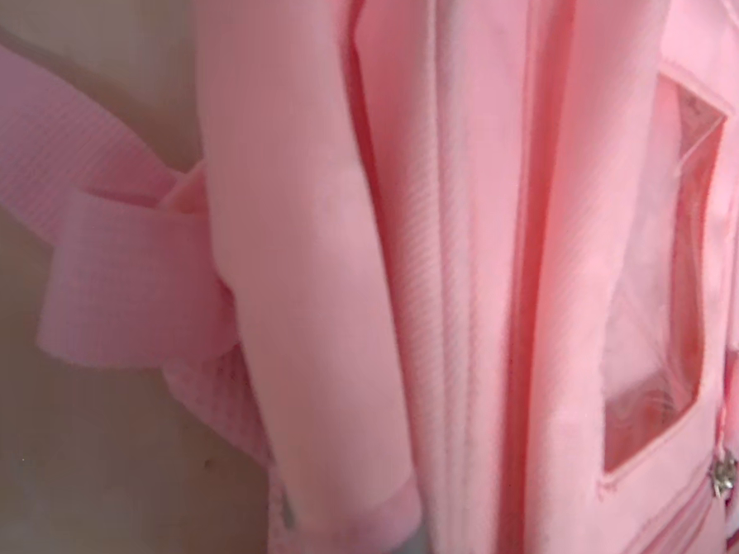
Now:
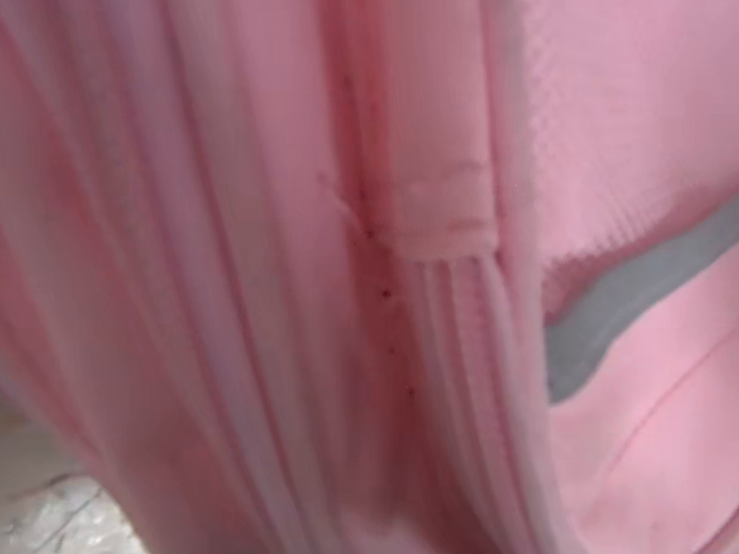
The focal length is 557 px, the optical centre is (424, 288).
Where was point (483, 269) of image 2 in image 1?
out of view
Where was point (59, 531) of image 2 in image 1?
out of view
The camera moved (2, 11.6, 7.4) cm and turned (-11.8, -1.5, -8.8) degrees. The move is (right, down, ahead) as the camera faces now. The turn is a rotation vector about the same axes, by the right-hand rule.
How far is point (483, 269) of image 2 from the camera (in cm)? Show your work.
Same point in image 1: out of view, so can't triangulate
Estimated depth: about 6.8 cm
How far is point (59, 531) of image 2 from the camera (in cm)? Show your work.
Same point in image 1: out of view, so can't triangulate
Estimated depth: about 10.7 cm
